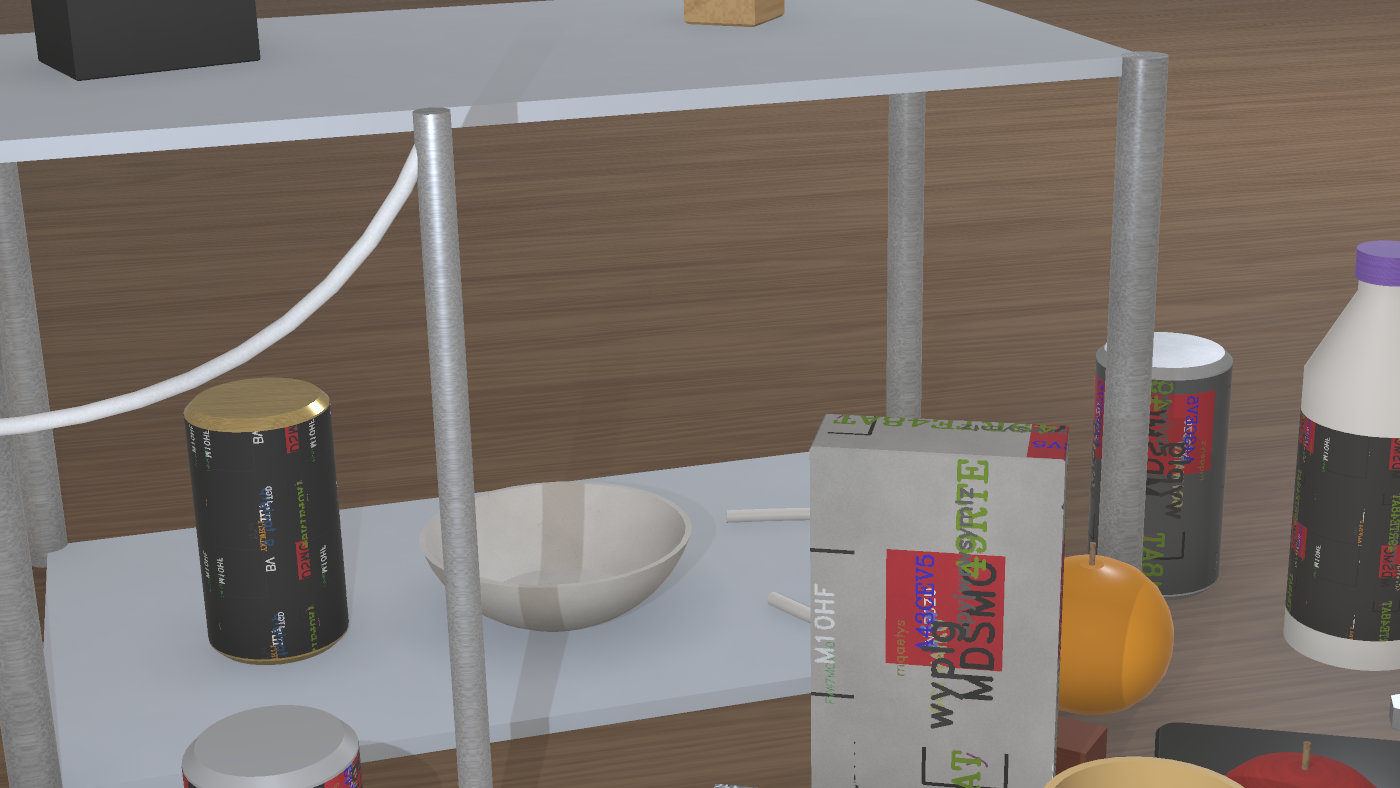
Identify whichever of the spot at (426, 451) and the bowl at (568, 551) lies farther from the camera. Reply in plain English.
It's the spot at (426, 451).

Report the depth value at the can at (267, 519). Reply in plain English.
That's 92.2 cm.

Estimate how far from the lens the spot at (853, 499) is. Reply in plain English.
The spot at (853, 499) sits about 76.4 cm away.

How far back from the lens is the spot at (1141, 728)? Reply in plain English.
About 89.0 cm.

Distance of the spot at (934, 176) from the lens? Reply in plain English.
Depth: 190.4 cm.

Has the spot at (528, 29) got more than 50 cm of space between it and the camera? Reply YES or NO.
YES

